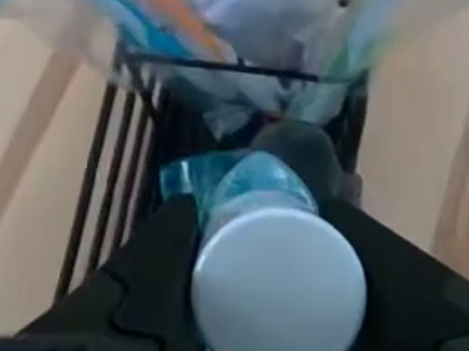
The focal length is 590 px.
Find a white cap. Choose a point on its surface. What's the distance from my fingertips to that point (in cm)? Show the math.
Where the fingertips would meet: pixel (260, 219), depth ≈ 10.9 cm
White cap: pixel (277, 283), depth ≈ 7.2 cm
Forward = object depth - fingertip depth = 7.2 - 10.9 = -3.7 cm
Right of the fingertips ≈ -0.1 cm
Down from the fingertips ≈ 0.2 cm
Total distance = sqrt(forward^2 + right^2 + down^2) = sqrt((-3.7)^2 + (-0.1)^2 + 0.2^2) = 3.7 cm
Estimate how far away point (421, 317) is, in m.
0.063
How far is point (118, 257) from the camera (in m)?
0.078
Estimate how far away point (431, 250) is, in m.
0.240
